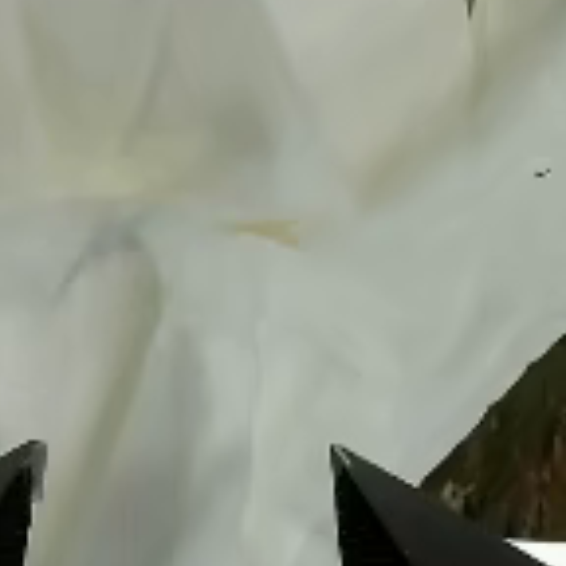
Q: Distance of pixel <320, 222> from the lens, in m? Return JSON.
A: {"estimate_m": 0.243}
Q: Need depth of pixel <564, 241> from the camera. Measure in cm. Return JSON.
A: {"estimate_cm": 27.3}
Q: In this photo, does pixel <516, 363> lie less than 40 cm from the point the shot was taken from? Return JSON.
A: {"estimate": true}
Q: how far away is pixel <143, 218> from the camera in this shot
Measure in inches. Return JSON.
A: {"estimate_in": 8.8}
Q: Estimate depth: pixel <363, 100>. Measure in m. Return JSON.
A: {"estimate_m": 0.238}
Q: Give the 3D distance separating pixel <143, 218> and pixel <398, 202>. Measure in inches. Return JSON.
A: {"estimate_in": 2.8}
